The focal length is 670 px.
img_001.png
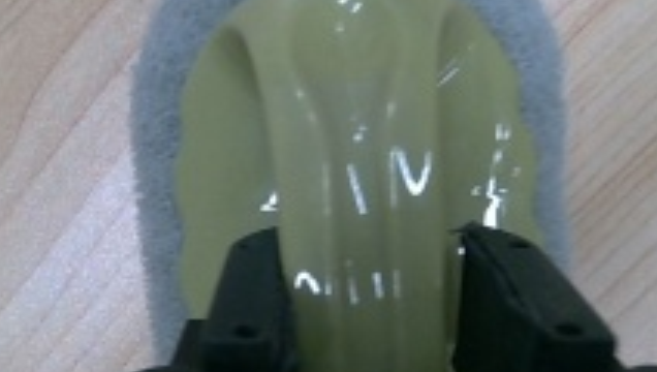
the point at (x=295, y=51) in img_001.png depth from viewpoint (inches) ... 3.6
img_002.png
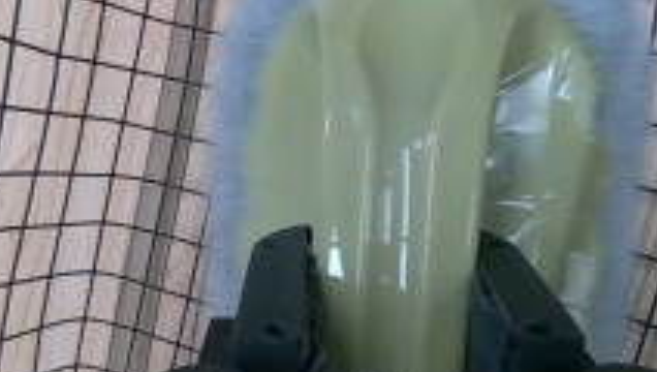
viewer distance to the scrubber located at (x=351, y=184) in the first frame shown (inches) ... 3.5
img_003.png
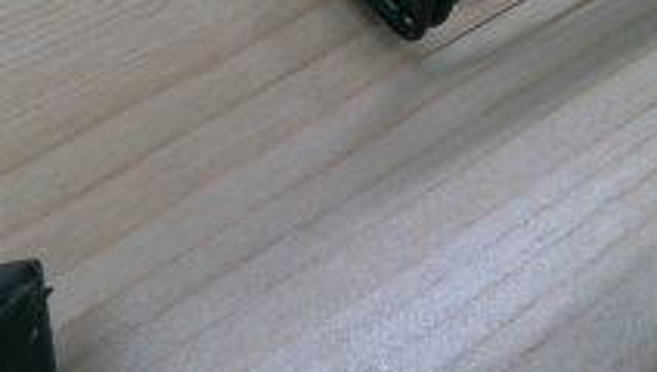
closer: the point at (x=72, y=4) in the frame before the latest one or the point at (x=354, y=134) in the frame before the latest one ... point at (x=354, y=134) in the frame before the latest one
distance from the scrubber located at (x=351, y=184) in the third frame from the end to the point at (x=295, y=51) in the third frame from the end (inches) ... 0.8
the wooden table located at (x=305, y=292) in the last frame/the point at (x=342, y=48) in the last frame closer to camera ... wooden table located at (x=305, y=292) in the last frame
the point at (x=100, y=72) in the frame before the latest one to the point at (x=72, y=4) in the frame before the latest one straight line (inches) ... 0.8
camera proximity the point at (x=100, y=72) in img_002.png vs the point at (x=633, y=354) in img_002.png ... point at (x=633, y=354) in img_002.png
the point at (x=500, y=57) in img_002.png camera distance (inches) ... 3.6
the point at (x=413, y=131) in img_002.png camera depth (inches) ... 3.4
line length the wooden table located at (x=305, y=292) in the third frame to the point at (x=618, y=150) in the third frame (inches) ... 2.4
